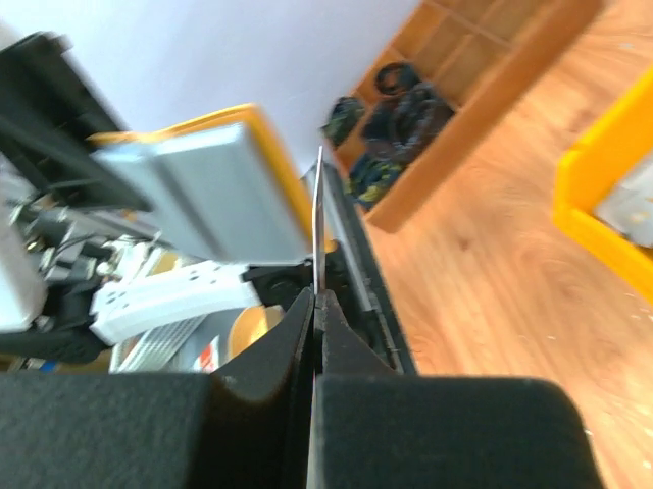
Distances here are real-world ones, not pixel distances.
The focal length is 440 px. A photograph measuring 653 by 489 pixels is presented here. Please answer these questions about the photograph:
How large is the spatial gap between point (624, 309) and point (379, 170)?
33.6cm

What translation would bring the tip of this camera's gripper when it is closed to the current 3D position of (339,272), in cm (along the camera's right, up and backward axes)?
(2.1, -2.1, -46.8)

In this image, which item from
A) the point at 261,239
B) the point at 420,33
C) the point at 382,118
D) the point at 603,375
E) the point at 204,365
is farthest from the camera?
the point at 204,365

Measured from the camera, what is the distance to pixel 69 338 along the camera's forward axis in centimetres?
50.4

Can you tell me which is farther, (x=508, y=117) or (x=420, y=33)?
(x=420, y=33)

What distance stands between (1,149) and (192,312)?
0.952 ft

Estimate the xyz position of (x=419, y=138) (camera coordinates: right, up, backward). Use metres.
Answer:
(0.108, 0.123, -0.503)

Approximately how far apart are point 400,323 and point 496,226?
0.510 feet

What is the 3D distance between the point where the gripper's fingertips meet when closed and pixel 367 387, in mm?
116

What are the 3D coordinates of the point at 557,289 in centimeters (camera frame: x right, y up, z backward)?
(20.5, -4.0, -38.2)

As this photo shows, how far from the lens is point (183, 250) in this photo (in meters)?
0.300

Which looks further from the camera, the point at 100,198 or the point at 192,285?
the point at 192,285

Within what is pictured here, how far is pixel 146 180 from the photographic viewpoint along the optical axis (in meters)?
0.260

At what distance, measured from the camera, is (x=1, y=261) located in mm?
432

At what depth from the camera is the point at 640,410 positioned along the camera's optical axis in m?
0.305

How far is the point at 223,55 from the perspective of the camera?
66.4 centimetres

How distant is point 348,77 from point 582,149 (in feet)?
1.549

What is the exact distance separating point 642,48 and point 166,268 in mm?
904

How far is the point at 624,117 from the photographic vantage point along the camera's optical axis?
12.46 inches

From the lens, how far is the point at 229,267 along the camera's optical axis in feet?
1.724

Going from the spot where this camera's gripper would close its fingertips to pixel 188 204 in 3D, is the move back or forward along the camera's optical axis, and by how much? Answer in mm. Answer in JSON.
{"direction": "forward", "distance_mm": 110}

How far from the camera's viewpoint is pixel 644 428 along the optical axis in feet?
0.983

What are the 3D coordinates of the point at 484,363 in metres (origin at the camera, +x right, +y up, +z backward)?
(0.150, -0.113, -0.412)

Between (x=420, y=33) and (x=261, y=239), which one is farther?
(x=420, y=33)

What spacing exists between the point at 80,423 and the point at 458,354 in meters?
0.444

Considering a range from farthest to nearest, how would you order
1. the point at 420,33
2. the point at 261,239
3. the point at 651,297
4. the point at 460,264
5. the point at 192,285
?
the point at 420,33 → the point at 192,285 → the point at 460,264 → the point at 651,297 → the point at 261,239

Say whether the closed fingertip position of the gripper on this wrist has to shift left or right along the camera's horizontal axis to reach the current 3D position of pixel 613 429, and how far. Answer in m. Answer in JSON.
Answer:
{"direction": "right", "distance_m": 0.212}
